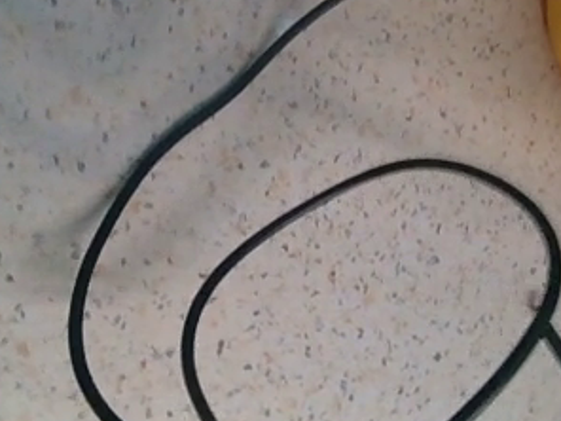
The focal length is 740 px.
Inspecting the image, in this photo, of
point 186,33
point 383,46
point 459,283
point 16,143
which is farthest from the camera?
point 459,283

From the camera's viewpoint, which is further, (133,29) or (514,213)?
(514,213)

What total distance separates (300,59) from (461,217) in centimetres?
10.0

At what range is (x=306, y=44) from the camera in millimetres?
224

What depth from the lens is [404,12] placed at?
9.98 inches

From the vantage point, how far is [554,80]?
1.063ft

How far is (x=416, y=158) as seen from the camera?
0.864 feet

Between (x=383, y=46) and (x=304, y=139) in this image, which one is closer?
(x=304, y=139)

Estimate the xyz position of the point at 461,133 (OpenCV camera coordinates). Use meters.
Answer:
(0.068, -0.029, 0.281)

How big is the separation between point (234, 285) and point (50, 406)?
0.06 metres

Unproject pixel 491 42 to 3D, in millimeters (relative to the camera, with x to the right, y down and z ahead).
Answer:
(83, -66, 290)

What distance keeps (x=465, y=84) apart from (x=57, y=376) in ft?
0.60

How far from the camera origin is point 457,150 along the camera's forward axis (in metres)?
0.28

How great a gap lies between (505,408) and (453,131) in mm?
121

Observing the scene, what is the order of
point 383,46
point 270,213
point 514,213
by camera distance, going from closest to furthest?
point 270,213, point 383,46, point 514,213

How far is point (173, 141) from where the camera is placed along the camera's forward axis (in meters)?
0.19

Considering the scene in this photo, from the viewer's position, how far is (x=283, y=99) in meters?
0.22

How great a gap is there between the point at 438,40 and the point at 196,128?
112mm

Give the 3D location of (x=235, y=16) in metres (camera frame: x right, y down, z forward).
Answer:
(-0.013, -0.055, 0.205)

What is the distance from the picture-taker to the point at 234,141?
0.682 feet

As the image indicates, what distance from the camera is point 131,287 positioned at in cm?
18.9

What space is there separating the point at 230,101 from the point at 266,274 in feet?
0.17

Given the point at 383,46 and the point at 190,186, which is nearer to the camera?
the point at 190,186
